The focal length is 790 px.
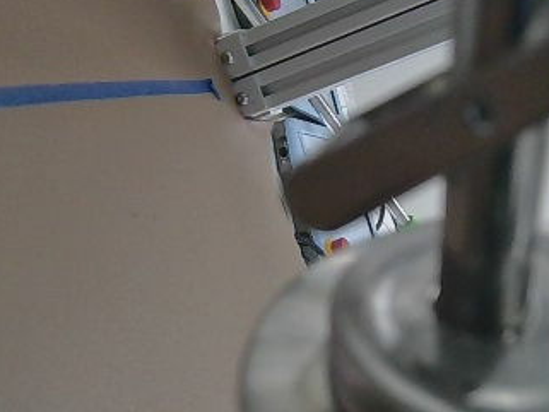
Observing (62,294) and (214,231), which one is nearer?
(62,294)

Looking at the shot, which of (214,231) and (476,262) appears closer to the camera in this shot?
(476,262)

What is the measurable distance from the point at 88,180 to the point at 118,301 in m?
0.067

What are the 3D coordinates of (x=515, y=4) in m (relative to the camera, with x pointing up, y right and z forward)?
(0.028, 0.033, 0.107)

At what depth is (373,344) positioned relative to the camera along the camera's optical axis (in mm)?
124

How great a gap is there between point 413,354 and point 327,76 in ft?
1.643

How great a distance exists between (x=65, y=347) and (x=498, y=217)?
30.0 centimetres

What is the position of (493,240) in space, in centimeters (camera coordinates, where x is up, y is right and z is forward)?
(-0.5, 3.3, 11.8)

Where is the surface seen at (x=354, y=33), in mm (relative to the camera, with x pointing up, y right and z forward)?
(127, 60, 593)

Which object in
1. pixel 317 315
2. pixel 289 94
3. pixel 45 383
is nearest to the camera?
pixel 317 315

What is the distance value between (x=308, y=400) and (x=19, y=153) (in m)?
0.304

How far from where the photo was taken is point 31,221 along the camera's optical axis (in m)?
0.390

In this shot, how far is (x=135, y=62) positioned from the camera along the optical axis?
526mm

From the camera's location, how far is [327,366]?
0.129 meters

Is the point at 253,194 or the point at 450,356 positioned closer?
the point at 450,356

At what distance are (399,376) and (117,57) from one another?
16.69 inches

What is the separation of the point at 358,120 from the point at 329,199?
1.3cm

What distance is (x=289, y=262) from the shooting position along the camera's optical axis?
643mm

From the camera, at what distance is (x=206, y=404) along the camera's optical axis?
46.9 cm

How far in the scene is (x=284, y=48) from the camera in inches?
24.12

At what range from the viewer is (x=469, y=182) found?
116mm

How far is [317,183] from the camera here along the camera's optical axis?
12.6 cm

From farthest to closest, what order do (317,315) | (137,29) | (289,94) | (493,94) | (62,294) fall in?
1. (289,94)
2. (137,29)
3. (62,294)
4. (317,315)
5. (493,94)
